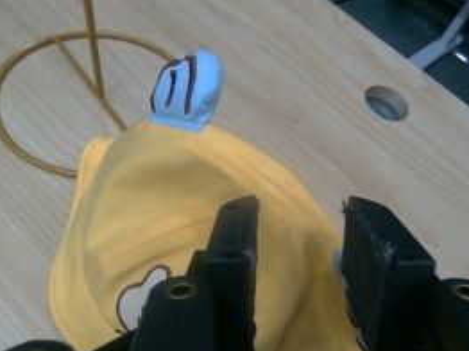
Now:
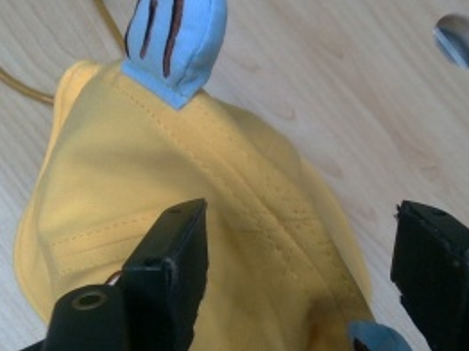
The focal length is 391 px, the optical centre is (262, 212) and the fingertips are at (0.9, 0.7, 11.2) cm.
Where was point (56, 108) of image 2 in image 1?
[79, 173]
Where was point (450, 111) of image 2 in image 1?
[389, 154]
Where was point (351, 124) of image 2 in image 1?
[313, 170]
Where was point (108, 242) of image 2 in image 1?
[147, 241]
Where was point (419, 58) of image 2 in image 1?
[357, 117]
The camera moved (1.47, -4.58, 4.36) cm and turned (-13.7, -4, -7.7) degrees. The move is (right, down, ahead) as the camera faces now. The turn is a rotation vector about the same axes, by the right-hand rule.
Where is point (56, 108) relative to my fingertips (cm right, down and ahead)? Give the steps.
Match in image 1: (79, 173)
Lens distortion: small
With the camera's turn undone = (79, 173) rotated by (13.7, 4, 7.7) degrees = (115, 53)
Parallax in x = 115 - 56 = 59 px
Pixels from centre = 115 - 262 = -147 px
Depth = (focal length * move right - pixels from centre * move ahead) / parallax = (391 * 1.47 - (-147) * 4.36) / 59 = (574.77 - (-640.92)) / 59 = 1215.69 / 59 = 20.6 cm
Right of the camera = (x - centre x) * depth / focal length = (56 - 262) * 20.6 / 391 = -10.9 cm
Down from the camera = (y - centre y) * depth / focal length = (108 - 212) * 20.6 / 391 = -5.5 cm
Offset = (right, down, depth) - fingertips = (-10.9, -5.5, 20.6) - (0.9, 0.7, 11.2) = (-11.8, -6.2, 9.4) cm
Between the fingers? no
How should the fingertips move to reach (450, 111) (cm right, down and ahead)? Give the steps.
Match in image 1: (389, 154)
Lens distortion: small
With the camera's turn undone = (389, 154) rotated by (13.7, 4, 7.7) degrees = (443, 72)
Parallax in y = 72 - 111 = -39 px
Pixels from centre = 72 - 212 = -140 px
Depth = (focal length * move down - pixels from centre * move ahead) / parallax = (391 * (-4.58) - (-140) * 4.36) / (-39) = (-1790.78 - (-610.4)) / (-39) = -1180.38 / (-39) = 30.3 cm
Right of the camera ~ 14.7 cm
Down from the camera ~ -7.9 cm
Offset = (right, down, depth) - fingertips = (14.7, -7.9, 30.3) - (0.9, 0.7, 11.2) = (13.8, -8.6, 19.1) cm
Between the fingers? no
